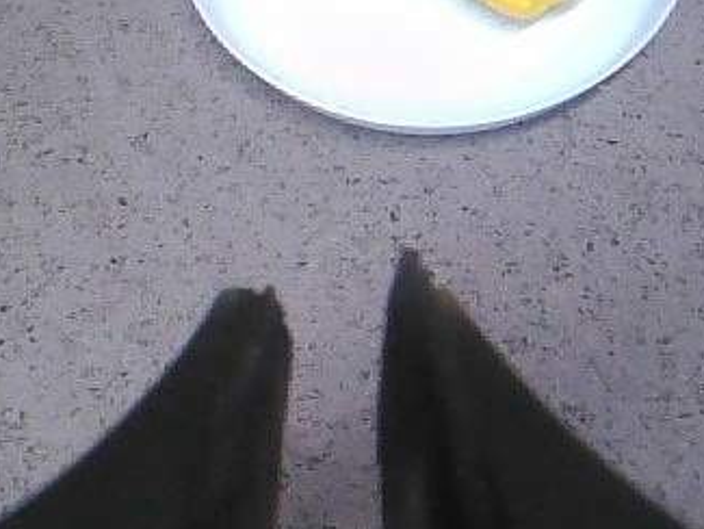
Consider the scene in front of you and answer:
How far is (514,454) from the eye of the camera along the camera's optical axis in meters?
0.088

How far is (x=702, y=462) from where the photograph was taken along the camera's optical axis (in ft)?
1.004

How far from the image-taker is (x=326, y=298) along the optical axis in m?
0.331

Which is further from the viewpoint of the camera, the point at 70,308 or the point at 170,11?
the point at 170,11

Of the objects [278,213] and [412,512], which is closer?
[412,512]

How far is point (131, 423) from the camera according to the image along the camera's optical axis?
92 mm

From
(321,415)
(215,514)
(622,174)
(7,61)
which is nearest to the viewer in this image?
(215,514)

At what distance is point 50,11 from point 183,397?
319mm

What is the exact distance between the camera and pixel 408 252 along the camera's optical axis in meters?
0.335

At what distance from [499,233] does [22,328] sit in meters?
0.151

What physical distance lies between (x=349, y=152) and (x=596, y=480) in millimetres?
272

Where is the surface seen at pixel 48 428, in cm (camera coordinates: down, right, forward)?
(4.7, -8.9, 32.0)

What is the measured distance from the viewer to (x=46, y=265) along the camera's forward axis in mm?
341

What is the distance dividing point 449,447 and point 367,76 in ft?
0.903

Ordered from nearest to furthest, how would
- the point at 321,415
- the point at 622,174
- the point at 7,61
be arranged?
1. the point at 321,415
2. the point at 622,174
3. the point at 7,61

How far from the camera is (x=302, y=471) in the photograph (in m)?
0.311

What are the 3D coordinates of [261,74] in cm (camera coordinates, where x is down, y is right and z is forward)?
(-6.1, -3.0, 33.9)

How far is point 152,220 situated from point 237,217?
0.028 m

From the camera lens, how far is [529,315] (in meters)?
0.325

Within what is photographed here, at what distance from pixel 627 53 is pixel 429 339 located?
25.9 cm

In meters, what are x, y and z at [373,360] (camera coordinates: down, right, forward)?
(0.028, 0.006, 0.321)

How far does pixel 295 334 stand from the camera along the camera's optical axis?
0.327 m

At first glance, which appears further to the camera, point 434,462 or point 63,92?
point 63,92
